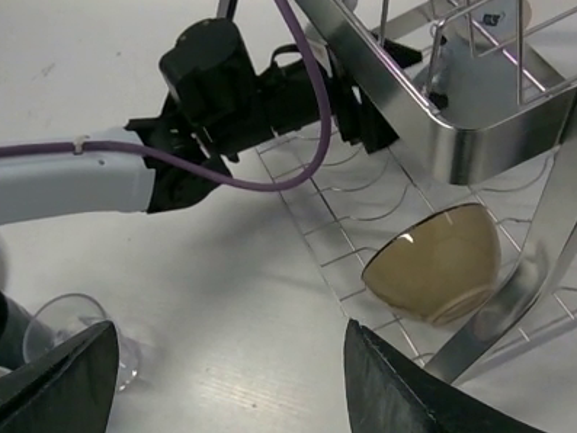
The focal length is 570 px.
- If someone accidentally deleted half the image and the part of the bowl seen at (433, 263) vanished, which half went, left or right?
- right
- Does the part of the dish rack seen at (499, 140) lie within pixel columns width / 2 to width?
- yes
